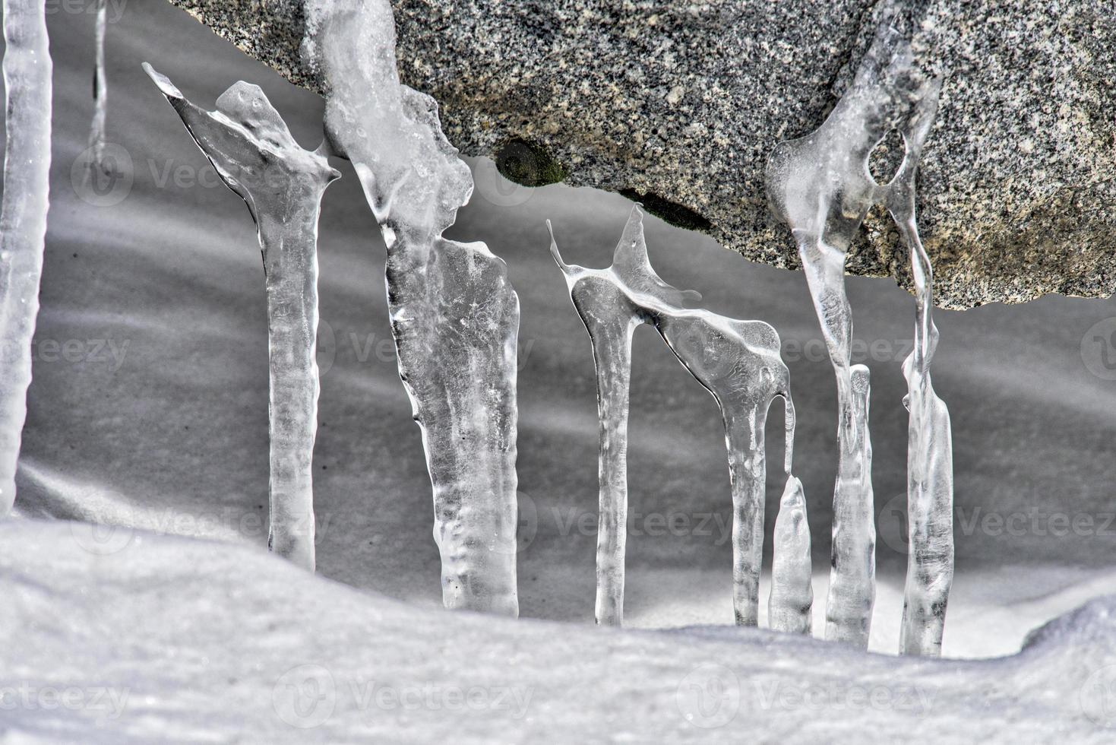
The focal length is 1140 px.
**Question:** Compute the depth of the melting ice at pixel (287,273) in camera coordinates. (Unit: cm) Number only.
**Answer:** 62.2

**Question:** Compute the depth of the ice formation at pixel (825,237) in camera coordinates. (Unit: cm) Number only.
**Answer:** 61.8

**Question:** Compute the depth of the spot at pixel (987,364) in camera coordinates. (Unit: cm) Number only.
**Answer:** 88.0

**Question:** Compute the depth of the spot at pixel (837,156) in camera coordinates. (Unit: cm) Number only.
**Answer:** 60.8

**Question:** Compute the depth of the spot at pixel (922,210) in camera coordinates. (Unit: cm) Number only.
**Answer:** 62.6

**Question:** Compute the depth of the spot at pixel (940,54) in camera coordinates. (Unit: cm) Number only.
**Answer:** 58.9

